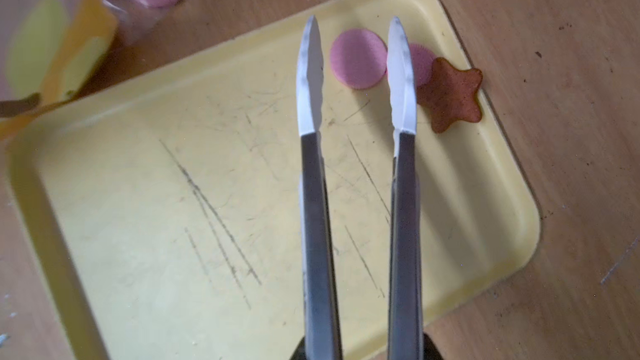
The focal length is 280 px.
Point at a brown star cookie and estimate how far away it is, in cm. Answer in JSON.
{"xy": [446, 96], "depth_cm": 20.4}
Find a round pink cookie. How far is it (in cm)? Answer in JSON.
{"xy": [357, 47], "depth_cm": 21.2}
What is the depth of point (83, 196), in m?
0.185
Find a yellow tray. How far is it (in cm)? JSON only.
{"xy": [175, 283], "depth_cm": 18.5}
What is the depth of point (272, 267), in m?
0.192
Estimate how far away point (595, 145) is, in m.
0.228
